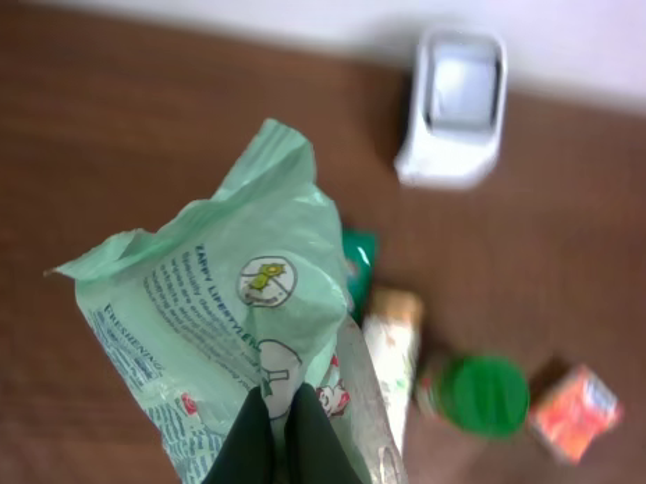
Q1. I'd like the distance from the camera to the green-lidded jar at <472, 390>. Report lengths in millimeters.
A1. 358 millimeters.

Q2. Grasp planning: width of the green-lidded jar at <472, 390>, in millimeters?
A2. 59 millimeters.

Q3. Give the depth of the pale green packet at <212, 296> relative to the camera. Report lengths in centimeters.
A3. 10 centimeters.

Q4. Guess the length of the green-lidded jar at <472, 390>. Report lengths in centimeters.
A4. 9 centimeters.

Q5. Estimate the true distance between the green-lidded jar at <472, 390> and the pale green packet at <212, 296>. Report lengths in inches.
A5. 13 inches.

